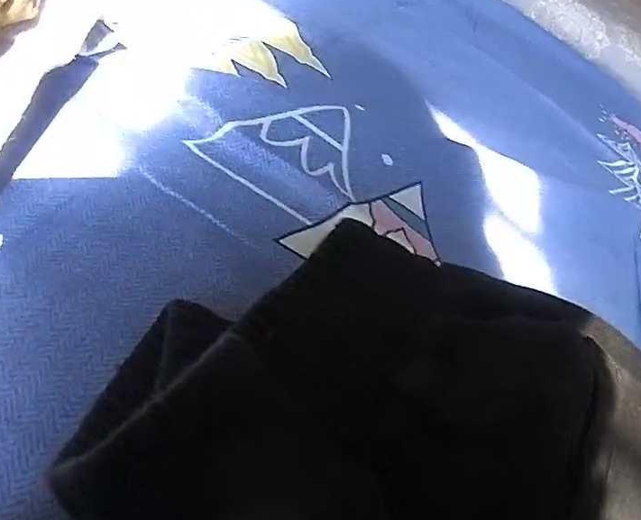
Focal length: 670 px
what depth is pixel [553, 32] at 739 mm
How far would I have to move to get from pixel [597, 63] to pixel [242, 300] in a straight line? 681 mm
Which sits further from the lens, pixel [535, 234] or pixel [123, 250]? pixel [535, 234]
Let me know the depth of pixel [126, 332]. 189 mm
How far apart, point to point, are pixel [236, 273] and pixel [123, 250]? 40 mm
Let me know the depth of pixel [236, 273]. 229 mm
